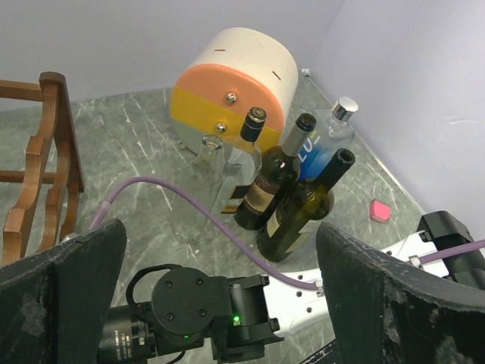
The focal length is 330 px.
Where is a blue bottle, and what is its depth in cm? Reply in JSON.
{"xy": [331, 136], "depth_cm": 50.5}
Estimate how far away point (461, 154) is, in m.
0.777
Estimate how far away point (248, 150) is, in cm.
51.7
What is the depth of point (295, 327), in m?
0.333
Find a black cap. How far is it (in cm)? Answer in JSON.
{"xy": [255, 117], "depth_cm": 46.7}
